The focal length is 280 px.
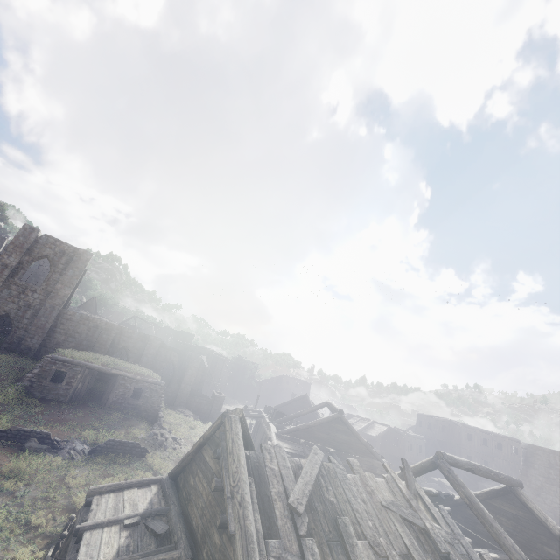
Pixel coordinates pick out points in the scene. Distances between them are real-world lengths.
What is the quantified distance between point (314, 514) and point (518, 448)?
4945 centimetres

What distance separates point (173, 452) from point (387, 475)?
15.7m

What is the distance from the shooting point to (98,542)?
705 cm

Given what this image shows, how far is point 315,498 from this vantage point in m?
7.07

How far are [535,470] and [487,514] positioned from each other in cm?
2527

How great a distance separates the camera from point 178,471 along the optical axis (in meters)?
9.99

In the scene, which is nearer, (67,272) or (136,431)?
(136,431)

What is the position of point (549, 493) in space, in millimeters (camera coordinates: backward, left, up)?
(-24578, -23695, -18702)

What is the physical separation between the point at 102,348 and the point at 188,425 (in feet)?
38.6

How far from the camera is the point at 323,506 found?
22.9 ft

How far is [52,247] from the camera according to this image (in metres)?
27.3

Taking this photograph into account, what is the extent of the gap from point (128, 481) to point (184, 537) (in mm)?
4183

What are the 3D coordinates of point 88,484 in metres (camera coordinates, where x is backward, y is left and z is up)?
(-13.75, 9.39, -10.03)

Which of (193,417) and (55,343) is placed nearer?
(55,343)

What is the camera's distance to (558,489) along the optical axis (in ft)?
79.6

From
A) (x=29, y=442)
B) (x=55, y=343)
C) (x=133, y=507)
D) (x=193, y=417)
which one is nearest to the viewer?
(x=133, y=507)

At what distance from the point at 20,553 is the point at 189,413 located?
22633 millimetres

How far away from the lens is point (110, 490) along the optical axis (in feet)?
31.4

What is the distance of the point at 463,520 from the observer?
13.7 m

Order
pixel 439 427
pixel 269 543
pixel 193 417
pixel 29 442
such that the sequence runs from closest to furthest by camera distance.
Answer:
pixel 269 543 < pixel 29 442 < pixel 193 417 < pixel 439 427

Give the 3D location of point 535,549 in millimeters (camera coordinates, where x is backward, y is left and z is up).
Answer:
(-11352, -10341, -10944)

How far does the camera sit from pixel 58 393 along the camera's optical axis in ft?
65.0

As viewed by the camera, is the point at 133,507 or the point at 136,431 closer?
the point at 133,507
